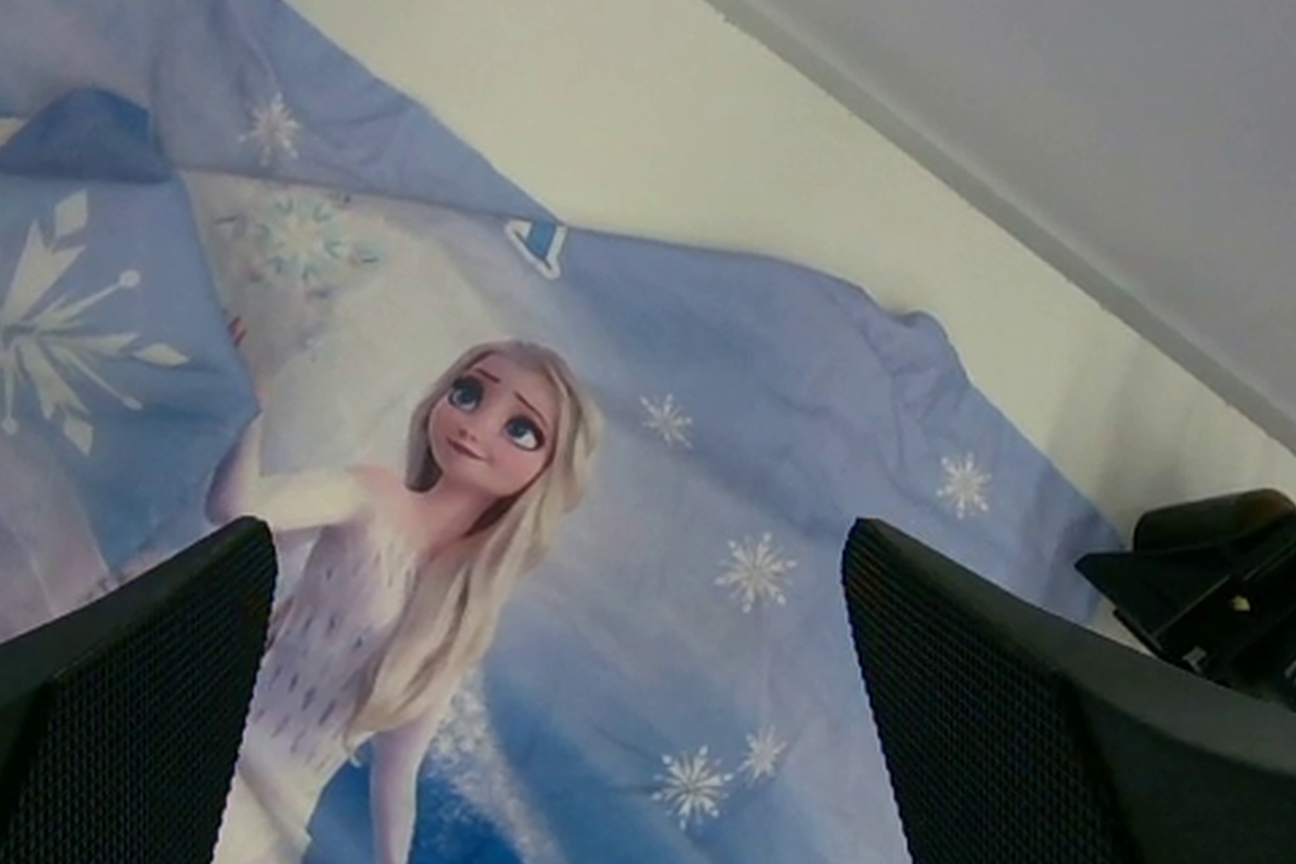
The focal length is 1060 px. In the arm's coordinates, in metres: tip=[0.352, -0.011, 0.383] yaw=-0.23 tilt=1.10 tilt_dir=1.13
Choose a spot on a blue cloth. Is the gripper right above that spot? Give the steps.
Blue cloth: at (660, 859)
Spot straight below the gripper: (260, 587)
Error right in the picture ≈ 0.197 m
Error up in the picture ≈ -0.132 m
Picture right, in the arm's axes = (cos(yaw), sin(yaw)) = (cos(-0.23), sin(-0.23)) = (0.974, -0.228)
Picture up, in the arm's axes = (-sin(yaw), cos(yaw)) = (0.228, 0.974)
Move = error right × picture right + error up × picture up = 0.197 × (0.974, -0.228) + (-0.132) × (0.228, 0.974) = (0.162, -0.173) m
New position = tip + move = (0.352, -0.011) + (0.162, -0.173) = (0.514, -0.184) m
Length of the move = √(0.162² + (-0.173)²) = 0.237 m
Lined up (within 0.02 m)? 0.237 ≥ 0.02, so no
